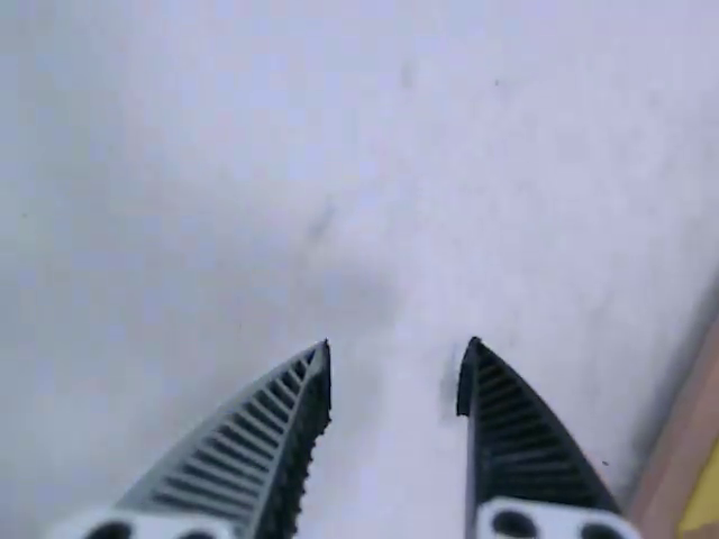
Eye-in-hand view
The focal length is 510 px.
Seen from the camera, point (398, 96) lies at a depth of 146 millimeters.
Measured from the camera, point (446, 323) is 146 millimeters away.
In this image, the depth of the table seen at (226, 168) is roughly 145 millimeters.
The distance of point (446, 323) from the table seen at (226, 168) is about 77 millimeters.
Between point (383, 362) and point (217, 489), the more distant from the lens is point (383, 362).
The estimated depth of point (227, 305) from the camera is 145 millimeters.
